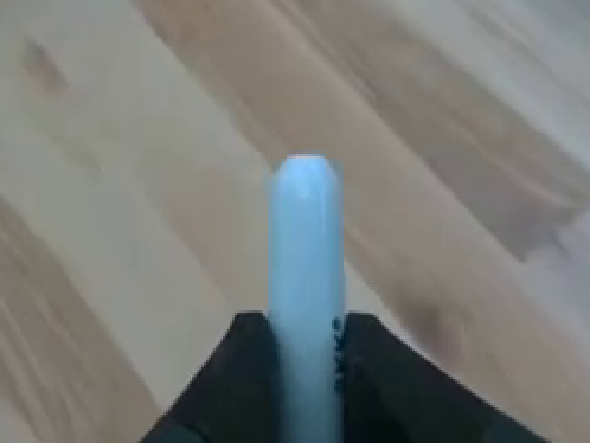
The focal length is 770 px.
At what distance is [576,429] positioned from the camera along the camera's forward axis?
0.248 metres

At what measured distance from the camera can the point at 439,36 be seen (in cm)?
29.0

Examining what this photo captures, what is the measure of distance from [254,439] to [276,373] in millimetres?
27

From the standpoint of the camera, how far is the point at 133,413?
28.2 cm

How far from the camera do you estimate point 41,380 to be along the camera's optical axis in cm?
29.4

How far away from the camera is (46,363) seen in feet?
0.969

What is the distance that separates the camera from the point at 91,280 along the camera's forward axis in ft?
0.983

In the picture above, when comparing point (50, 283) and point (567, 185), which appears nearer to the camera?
point (567, 185)

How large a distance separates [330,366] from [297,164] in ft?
0.094

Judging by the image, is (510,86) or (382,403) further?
(510,86)

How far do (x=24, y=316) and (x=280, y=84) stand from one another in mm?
138

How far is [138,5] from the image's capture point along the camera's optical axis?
0.325 metres

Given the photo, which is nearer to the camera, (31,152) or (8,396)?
(8,396)

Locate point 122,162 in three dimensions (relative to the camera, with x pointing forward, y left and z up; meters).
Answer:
(0.309, 0.071, 0.024)

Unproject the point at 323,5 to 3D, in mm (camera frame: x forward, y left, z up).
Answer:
(304, -11, 85)

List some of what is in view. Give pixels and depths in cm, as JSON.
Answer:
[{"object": "pale marker", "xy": [304, 264], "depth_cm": 10.5}]

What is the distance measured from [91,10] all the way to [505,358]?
22.1 cm

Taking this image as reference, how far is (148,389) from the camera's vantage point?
0.283 m
